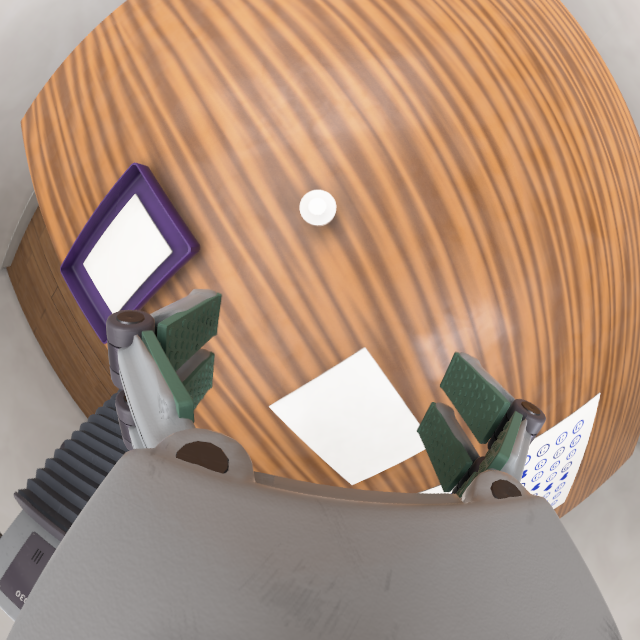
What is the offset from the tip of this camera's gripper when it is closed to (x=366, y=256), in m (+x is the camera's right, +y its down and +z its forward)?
(0.048, -0.098, 0.178)

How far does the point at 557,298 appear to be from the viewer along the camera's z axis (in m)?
0.310

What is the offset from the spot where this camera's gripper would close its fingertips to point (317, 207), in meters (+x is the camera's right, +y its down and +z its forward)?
(-0.007, -0.131, 0.116)

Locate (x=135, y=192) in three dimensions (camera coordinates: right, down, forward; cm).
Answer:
(-24.5, -16.9, 27.7)

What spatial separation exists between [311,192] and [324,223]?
0.034 metres

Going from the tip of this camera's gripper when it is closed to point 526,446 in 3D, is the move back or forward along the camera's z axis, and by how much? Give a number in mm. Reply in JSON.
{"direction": "back", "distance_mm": 65}

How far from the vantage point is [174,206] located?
0.945ft

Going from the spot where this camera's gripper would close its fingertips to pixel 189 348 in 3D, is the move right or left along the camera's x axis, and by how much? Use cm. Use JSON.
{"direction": "left", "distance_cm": 5.3}

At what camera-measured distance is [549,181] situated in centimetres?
25.7

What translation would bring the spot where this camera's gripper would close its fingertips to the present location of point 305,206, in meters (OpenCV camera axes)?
(-0.019, -0.134, 0.122)

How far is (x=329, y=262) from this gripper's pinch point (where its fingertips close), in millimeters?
203

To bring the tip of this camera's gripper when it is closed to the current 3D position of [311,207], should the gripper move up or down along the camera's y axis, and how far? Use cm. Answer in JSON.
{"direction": "up", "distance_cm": 13.1}

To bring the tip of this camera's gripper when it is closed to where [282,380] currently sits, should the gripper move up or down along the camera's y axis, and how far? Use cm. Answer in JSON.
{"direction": "down", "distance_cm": 5.6}

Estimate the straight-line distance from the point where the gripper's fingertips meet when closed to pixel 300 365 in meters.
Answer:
0.227

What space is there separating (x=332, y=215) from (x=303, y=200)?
32mm

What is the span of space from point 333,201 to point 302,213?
0.033 m

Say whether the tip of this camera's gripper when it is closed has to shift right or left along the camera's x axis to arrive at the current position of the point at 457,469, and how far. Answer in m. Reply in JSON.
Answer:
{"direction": "right", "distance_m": 0.052}

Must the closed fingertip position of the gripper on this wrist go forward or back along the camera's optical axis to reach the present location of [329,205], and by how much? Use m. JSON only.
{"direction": "forward", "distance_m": 0.121}

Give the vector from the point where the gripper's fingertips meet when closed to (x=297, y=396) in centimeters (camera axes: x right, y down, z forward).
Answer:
(-3.6, 7.9, 23.4)

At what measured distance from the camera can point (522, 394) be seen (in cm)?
36.2
